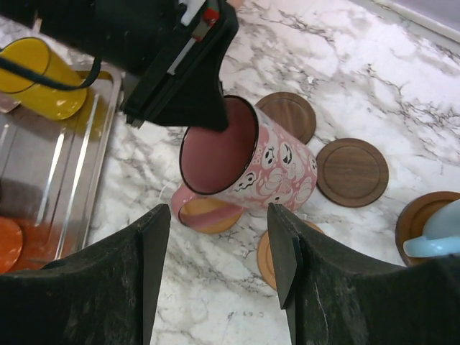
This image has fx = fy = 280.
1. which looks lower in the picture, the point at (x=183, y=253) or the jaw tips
the point at (x=183, y=253)
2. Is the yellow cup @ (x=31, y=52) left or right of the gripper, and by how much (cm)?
left: 26.5
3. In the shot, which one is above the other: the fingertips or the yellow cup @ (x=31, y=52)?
the yellow cup @ (x=31, y=52)
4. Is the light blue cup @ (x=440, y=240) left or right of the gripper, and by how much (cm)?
right: 17.9
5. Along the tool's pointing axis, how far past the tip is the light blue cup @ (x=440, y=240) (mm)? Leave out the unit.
20
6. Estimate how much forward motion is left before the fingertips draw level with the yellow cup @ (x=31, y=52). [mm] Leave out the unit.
299
